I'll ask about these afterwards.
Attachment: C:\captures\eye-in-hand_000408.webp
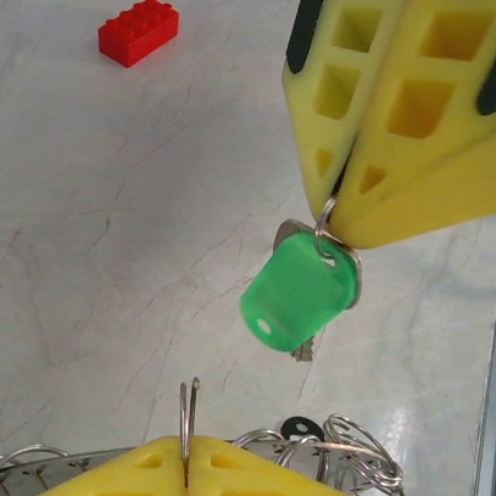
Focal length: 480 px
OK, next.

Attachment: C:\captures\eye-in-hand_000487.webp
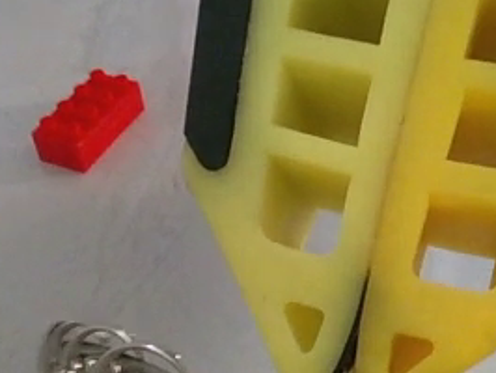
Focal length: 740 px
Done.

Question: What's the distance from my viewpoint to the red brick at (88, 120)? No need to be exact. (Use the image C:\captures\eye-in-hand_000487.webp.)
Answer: roughly 40 centimeters

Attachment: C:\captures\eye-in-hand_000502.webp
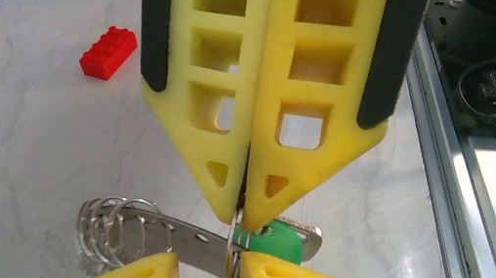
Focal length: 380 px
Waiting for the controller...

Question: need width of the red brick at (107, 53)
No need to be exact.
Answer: roughly 4 centimeters

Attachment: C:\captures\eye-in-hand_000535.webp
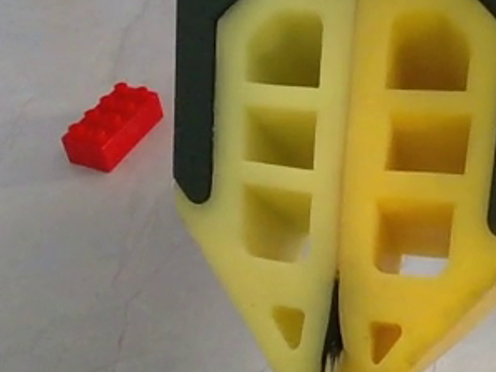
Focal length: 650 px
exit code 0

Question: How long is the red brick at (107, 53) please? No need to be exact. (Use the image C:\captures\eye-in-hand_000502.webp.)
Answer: roughly 7 centimeters

